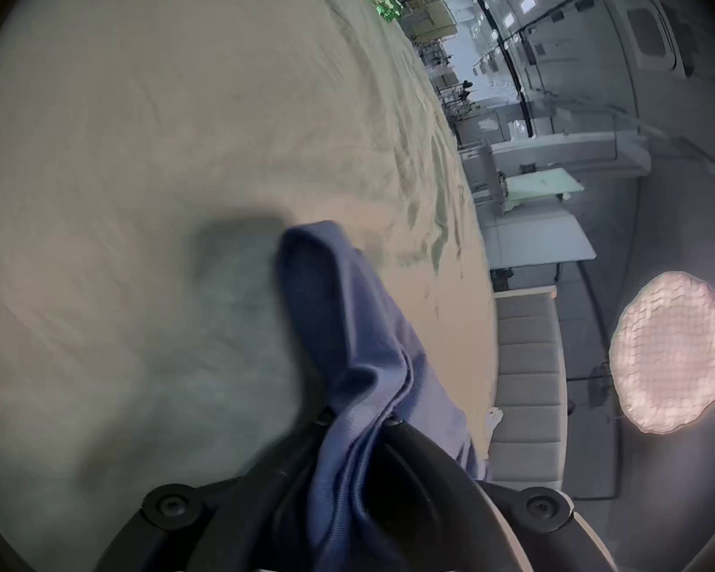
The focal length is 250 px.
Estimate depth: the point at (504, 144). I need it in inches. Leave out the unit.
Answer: 188.6
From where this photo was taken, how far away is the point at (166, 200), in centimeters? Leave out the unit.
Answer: 5.7
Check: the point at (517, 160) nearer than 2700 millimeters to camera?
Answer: no
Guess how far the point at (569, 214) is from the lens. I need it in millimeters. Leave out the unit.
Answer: 2778
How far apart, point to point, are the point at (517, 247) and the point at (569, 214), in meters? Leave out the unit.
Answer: 1.205
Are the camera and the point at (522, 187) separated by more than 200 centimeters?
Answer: yes
